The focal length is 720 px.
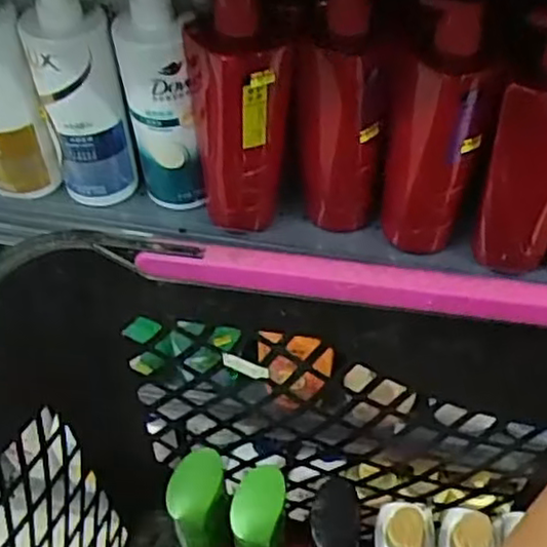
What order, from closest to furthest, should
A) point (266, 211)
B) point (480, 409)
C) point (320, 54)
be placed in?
point (320, 54)
point (480, 409)
point (266, 211)

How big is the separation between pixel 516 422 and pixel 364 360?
0.147 m

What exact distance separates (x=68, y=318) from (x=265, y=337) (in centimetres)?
17.0

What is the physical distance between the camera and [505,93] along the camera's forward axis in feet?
1.785

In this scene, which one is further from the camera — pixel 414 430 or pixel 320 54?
pixel 414 430

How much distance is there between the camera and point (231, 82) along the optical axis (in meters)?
0.571

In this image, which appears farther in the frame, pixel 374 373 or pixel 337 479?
pixel 337 479

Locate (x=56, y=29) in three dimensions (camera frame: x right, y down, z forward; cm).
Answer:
(-17.6, -19.9, 59.5)

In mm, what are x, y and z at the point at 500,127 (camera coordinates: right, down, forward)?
(180, -116, 570)

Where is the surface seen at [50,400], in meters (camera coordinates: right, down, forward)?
(-0.220, 0.126, 0.714)

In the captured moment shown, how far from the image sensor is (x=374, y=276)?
1.767 ft

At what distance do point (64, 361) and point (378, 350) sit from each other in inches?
11.47

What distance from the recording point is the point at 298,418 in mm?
670

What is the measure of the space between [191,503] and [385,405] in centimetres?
20.3

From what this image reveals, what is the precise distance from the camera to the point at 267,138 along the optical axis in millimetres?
608

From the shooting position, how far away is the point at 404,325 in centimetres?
55.6

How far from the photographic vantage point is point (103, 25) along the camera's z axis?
603 millimetres

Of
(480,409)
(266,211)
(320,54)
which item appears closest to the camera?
(320,54)

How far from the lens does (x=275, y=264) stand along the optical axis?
0.542m

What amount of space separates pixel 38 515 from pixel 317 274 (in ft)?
1.128

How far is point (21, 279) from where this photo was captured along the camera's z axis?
0.590 m

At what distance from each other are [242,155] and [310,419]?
0.250m

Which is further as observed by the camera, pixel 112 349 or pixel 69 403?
pixel 69 403
